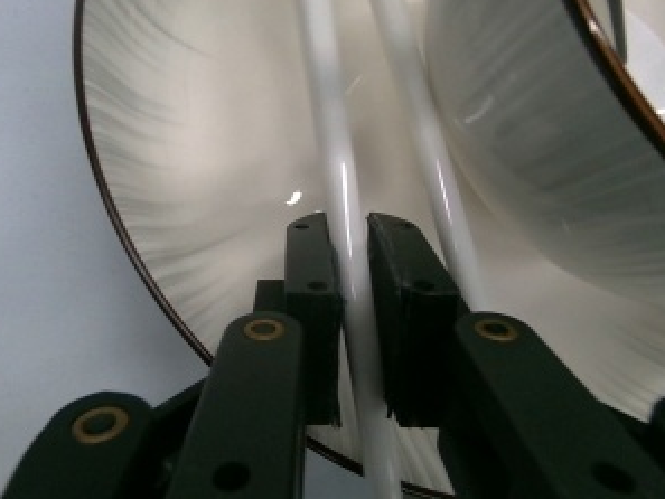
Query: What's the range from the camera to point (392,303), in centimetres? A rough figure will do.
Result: 8 cm
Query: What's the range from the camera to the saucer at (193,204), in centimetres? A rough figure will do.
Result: 10 cm
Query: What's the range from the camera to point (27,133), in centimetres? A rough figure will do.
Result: 11 cm
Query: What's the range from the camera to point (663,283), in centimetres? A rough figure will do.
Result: 8 cm
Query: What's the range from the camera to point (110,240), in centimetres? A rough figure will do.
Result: 11 cm
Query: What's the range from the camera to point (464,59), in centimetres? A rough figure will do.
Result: 8 cm
